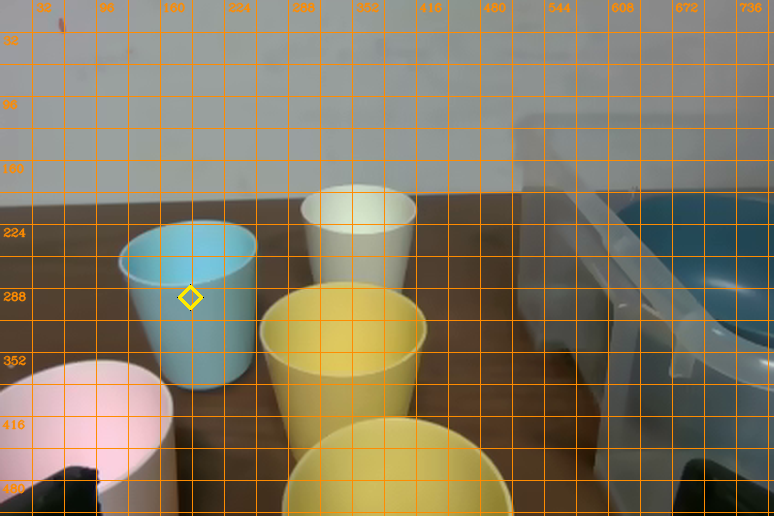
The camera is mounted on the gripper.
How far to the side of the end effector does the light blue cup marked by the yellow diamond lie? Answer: 96mm left
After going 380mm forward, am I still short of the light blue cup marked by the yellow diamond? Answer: No
